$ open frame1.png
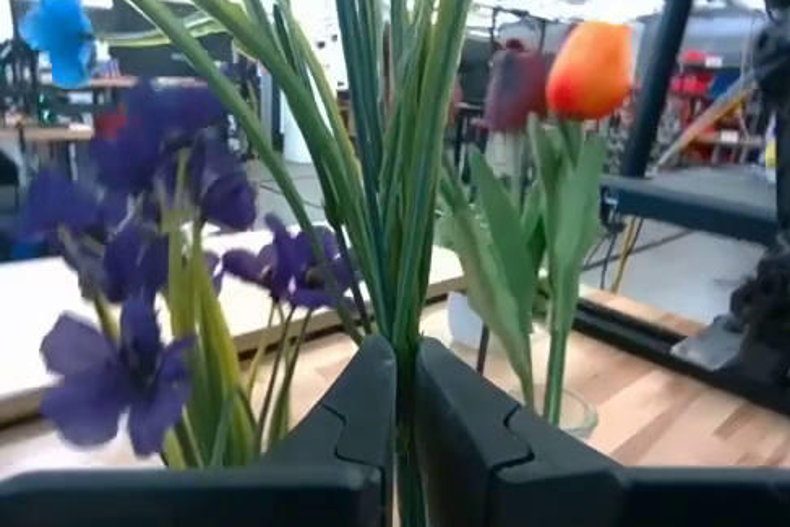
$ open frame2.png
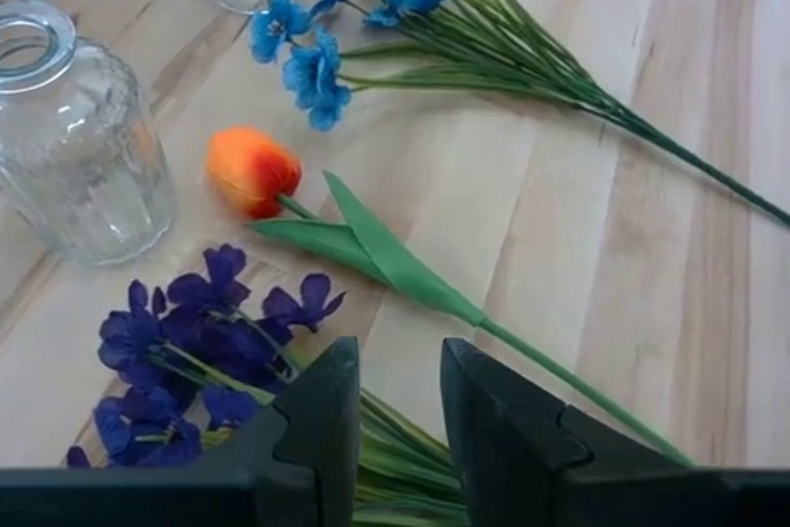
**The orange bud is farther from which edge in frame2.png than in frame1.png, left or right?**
right

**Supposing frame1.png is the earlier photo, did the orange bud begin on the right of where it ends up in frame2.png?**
yes

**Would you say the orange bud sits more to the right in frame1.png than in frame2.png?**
yes

